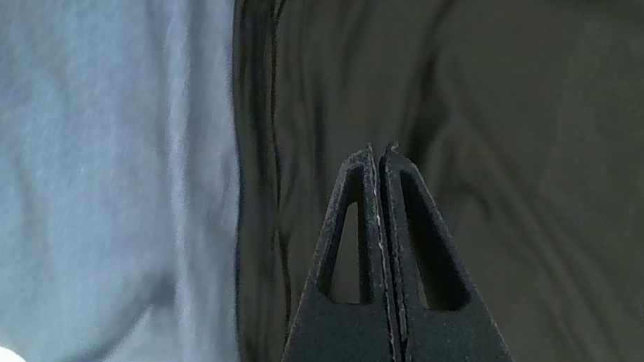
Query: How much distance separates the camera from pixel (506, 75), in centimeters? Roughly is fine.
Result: roughly 25 cm
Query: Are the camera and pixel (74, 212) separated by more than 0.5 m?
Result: no
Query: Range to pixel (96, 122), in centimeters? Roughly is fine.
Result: roughly 22 cm
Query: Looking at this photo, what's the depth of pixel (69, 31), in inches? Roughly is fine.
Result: roughly 8 in
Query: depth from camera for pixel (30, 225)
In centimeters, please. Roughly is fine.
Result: roughly 23 cm
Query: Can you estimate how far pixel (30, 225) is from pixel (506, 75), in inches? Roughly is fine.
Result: roughly 10 in
